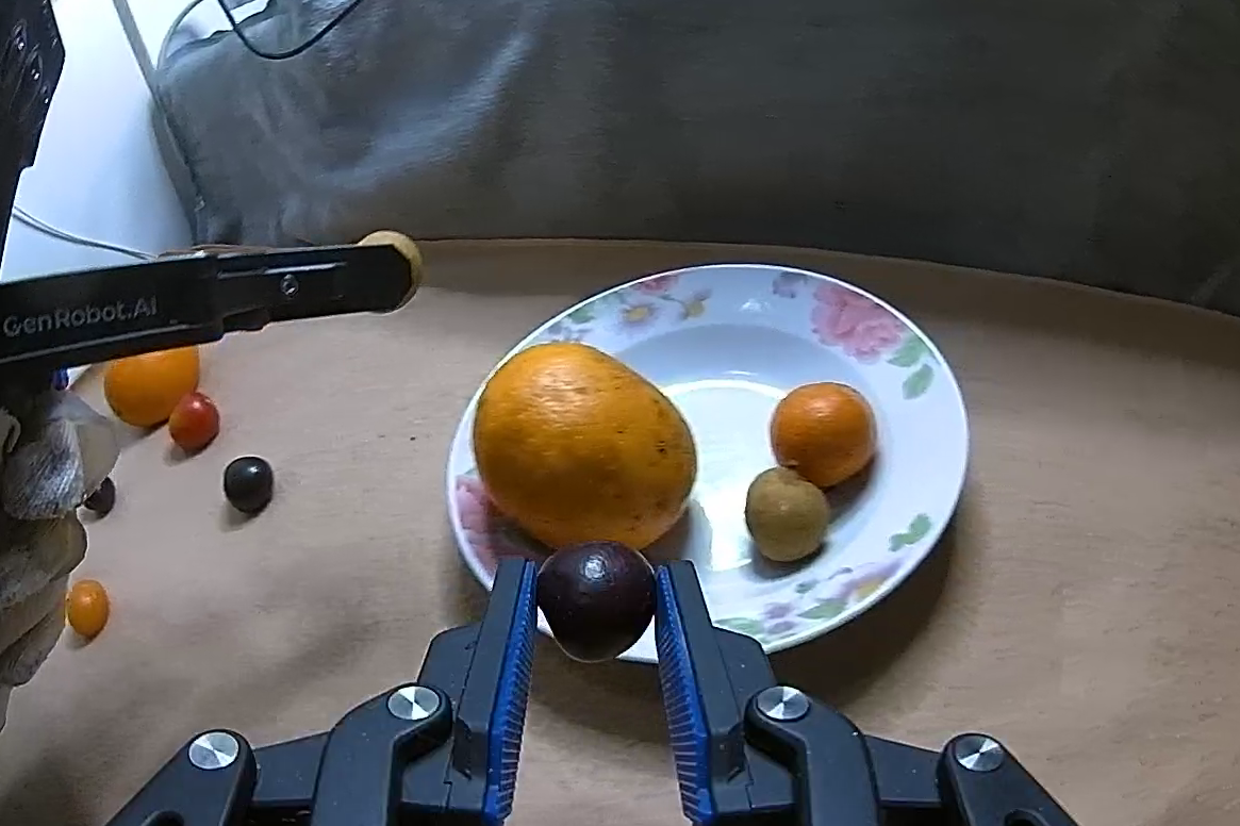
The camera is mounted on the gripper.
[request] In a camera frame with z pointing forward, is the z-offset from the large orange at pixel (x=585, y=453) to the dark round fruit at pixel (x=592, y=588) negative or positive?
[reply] Negative.
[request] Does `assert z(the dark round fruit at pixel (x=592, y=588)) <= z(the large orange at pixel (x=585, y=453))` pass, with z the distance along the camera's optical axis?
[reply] Yes.
